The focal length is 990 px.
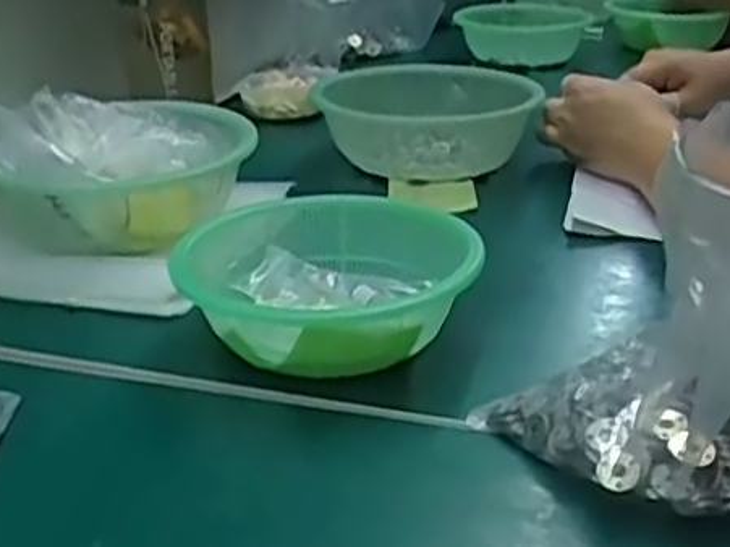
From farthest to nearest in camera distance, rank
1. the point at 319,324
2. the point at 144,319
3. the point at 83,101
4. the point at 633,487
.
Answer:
the point at 83,101, the point at 144,319, the point at 319,324, the point at 633,487

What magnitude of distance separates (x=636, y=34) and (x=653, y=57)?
15.30 inches

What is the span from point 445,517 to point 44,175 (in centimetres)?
33.7

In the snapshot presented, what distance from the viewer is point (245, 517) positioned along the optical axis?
1.362 ft

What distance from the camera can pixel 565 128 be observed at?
782 mm

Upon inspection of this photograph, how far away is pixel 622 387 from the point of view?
43.2 cm

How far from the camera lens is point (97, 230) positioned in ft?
2.009

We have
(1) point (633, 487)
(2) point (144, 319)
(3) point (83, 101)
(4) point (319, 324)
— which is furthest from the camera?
(3) point (83, 101)

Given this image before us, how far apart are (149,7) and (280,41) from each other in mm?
282

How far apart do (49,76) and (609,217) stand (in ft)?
1.349

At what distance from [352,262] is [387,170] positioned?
20.3 centimetres

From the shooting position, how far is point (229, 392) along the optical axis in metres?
0.499

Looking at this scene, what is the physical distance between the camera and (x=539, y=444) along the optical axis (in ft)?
1.407

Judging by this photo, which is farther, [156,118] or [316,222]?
[156,118]

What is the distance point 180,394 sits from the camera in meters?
0.505

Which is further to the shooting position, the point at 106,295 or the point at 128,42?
the point at 128,42

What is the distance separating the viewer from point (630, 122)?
2.404 ft

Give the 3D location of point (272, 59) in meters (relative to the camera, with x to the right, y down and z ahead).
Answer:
(-0.099, -0.231, 1.071)

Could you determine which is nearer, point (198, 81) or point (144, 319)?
point (144, 319)

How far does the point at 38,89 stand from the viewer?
714mm

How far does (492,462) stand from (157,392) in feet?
0.587

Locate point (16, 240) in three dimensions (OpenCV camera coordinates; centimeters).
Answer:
(-21.9, -2.1, 63.1)

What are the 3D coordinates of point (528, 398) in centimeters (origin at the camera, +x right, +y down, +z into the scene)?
(7.4, 5.7, 44.9)
